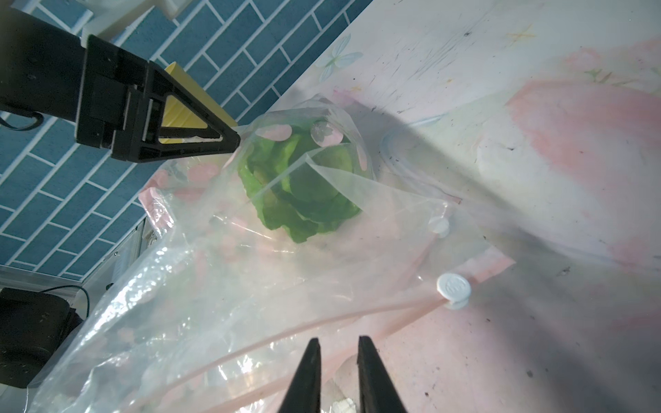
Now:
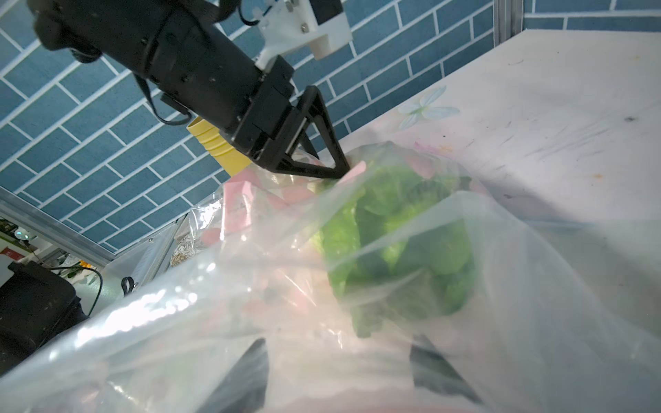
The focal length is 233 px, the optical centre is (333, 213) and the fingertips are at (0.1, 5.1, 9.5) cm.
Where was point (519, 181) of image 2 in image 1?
[406, 99]
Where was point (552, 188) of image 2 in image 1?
[424, 97]
